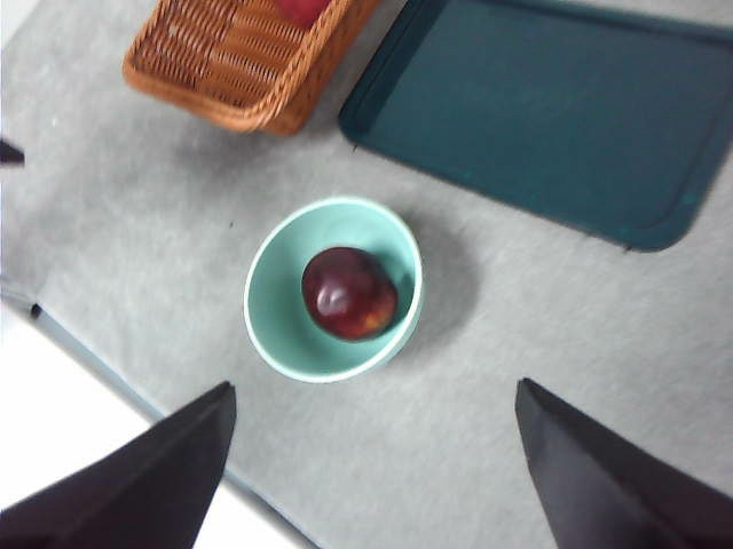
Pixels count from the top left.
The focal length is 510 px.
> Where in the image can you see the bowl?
x=272, y=300
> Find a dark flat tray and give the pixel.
x=550, y=114
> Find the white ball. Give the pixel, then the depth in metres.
I can't tell, because I don't see any white ball.
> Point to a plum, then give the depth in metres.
x=349, y=293, 0.31 m
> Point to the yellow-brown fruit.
I'd need a view that shows the yellow-brown fruit, and this one doesn't.
